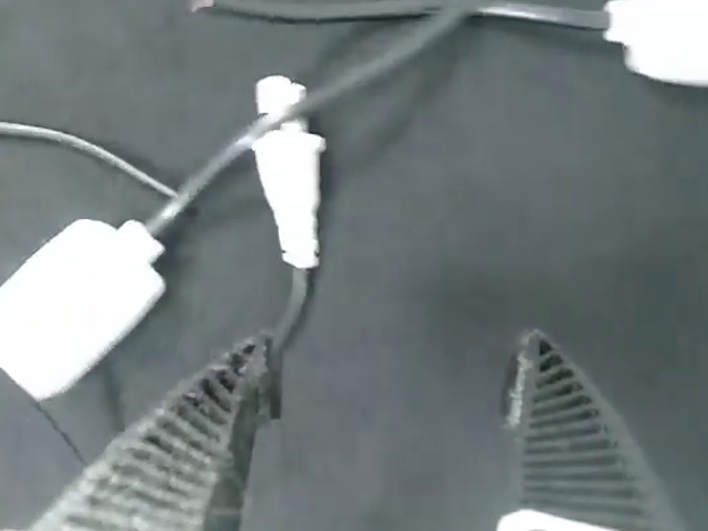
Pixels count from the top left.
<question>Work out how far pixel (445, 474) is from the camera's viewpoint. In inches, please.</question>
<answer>About 7.1 inches from the camera.</answer>
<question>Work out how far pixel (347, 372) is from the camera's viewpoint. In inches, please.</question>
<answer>About 7.2 inches from the camera.</answer>
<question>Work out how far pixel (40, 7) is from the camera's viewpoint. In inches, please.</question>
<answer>About 7.5 inches from the camera.</answer>
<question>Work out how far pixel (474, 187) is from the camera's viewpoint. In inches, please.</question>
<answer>About 7.3 inches from the camera.</answer>
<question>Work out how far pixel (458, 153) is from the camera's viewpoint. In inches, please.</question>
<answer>About 7.3 inches from the camera.</answer>
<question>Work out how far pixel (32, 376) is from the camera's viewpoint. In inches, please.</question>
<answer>About 6.5 inches from the camera.</answer>
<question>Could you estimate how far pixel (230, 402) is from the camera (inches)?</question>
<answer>Somewhere near 4.2 inches.</answer>
